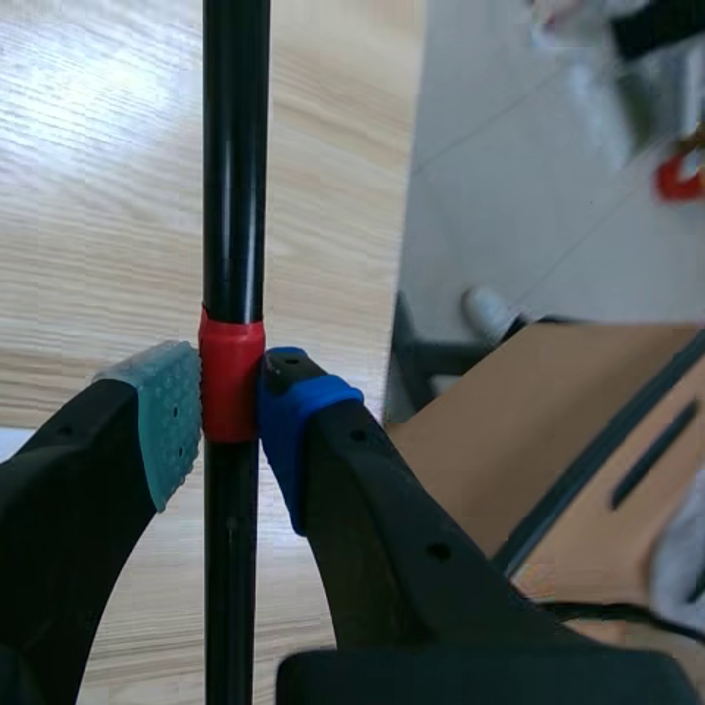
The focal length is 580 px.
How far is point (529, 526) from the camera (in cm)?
52.0
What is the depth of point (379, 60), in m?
0.408
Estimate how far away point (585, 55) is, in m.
1.796
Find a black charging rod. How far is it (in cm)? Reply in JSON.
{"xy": [237, 176], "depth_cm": 10.0}
